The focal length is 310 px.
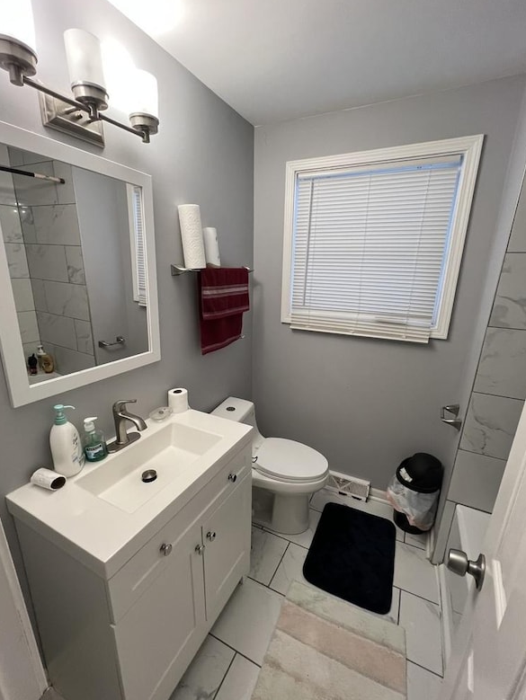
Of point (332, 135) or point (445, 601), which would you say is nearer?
point (445, 601)

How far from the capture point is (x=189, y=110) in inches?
55.9

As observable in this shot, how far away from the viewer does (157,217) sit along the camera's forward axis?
1333mm

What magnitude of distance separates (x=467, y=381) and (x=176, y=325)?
1.43 meters

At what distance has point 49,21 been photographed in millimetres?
905

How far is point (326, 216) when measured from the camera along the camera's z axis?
6.20 feet

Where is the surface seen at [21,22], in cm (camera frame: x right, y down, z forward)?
(-57, -77, 74)

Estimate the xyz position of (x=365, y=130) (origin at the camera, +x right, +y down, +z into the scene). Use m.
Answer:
(0.54, -1.15, 1.68)

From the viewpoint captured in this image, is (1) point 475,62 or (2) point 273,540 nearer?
(1) point 475,62

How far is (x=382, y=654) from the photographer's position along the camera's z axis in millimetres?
1282

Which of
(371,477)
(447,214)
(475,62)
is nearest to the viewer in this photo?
(475,62)

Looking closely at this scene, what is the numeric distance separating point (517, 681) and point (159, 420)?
1.29 m

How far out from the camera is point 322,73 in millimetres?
1410

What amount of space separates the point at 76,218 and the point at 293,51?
1.09 m

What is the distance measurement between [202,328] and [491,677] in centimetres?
144

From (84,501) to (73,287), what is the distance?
2.30 feet

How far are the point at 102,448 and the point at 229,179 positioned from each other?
148 centimetres

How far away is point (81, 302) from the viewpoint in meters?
1.11

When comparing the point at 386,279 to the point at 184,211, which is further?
the point at 386,279

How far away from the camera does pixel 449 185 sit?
161 centimetres

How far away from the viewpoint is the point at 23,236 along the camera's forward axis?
0.91 m

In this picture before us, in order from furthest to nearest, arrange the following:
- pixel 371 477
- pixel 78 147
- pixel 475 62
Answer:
pixel 371 477, pixel 475 62, pixel 78 147

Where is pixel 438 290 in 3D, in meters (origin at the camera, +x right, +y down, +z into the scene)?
(0.95, -0.32, 1.73)
